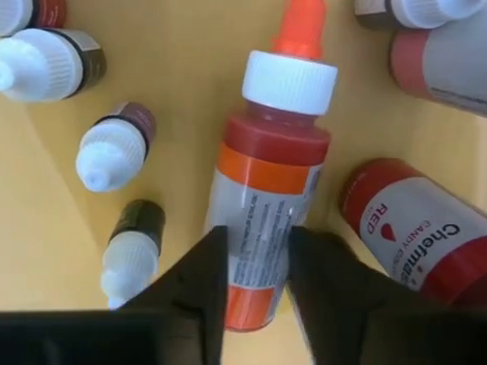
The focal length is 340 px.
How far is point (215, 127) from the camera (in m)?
0.127
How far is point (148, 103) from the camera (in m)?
0.121
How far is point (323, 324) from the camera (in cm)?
8.3
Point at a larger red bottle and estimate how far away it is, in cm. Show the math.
Location: (274, 146)
Edges: (221, 144), (318, 174)
Size in pixels = √((318 − 221)² + (174 − 144)²) = 102 px
Physical size ≈ 3.1 cm
Depth = focal length × physical size ÷ size in pixels = 340 × 3.1 ÷ 102 = 10.3 cm
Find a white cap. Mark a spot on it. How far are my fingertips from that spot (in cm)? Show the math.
Where the fingertips would meet: pixel (259, 238), depth ≈ 10.9 cm
White cap: pixel (288, 82), depth ≈ 9.1 cm
Forward = object depth − fingertip depth = 9.1 − 10.9 = -1.8 cm
Right of the fingertips ≈ 0.6 cm
Down from the fingertips ≈ -4.5 cm
Total distance = √(forward² + right² + down²) = √((-1.8)² + 0.6² + (-4.5)²) = 4.9 cm
